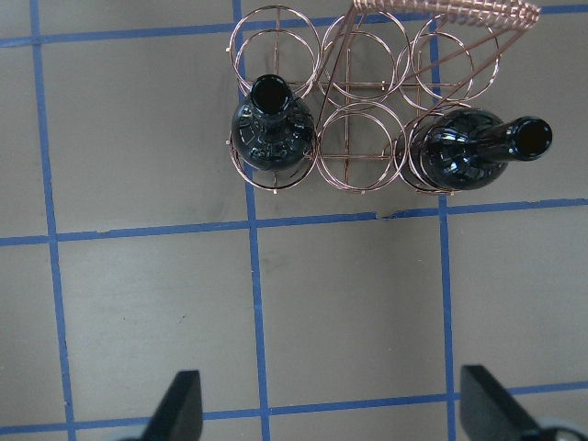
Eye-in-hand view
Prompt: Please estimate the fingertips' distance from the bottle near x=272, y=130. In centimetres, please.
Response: 20.6

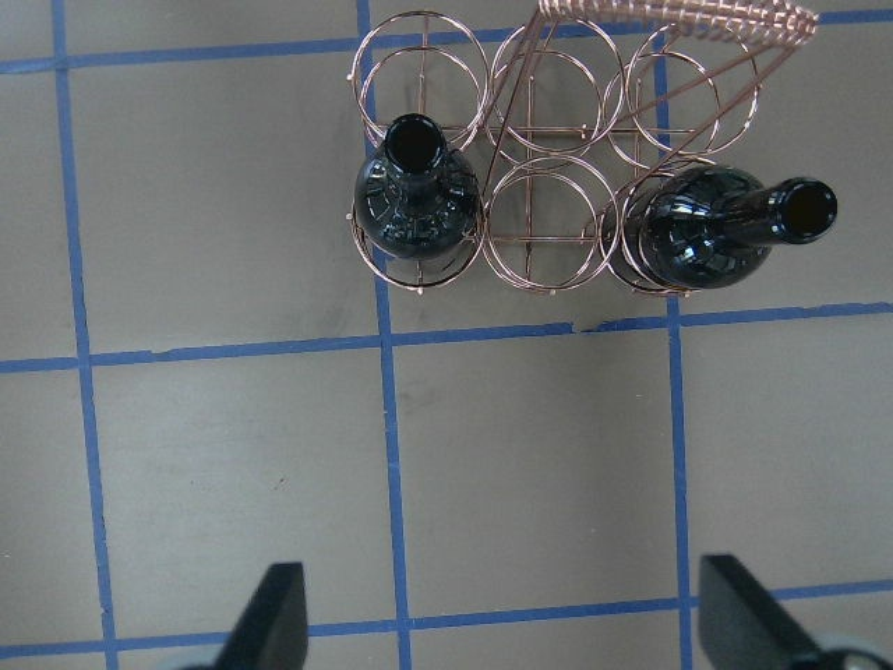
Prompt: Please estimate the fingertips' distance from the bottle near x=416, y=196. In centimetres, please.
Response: 20.3

